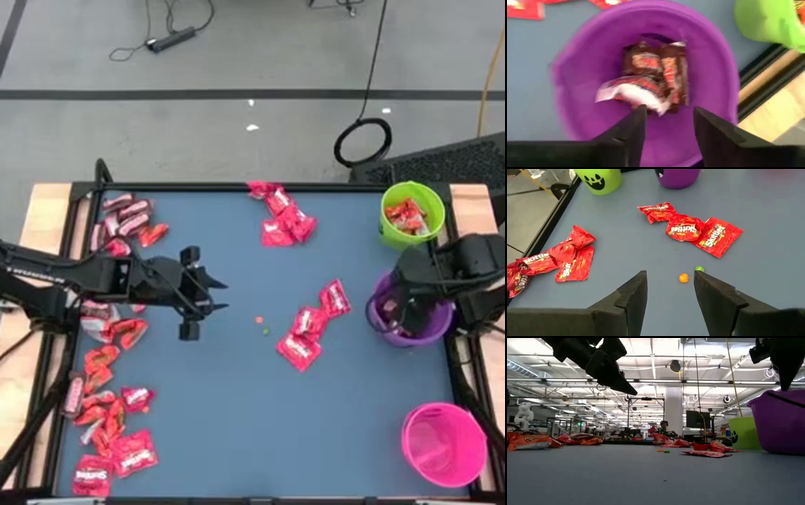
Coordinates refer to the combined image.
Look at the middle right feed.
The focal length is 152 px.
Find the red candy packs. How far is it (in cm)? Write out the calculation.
Pixel: (702, 231)
Opposite edges: (704, 227), (730, 245)
Apparent size = √((730 − 704)² + (245 − 227)²) = 32 px
Real size ≈ 6.2 cm
Distance from the camera = focal length × real size ÷ apparent size = 152 × 6.2 ÷ 32 = 29.4 cm
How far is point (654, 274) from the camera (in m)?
0.276
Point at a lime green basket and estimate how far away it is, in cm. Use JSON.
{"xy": [599, 179], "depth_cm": 42.5}
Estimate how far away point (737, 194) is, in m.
0.357
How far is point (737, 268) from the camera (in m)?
0.254
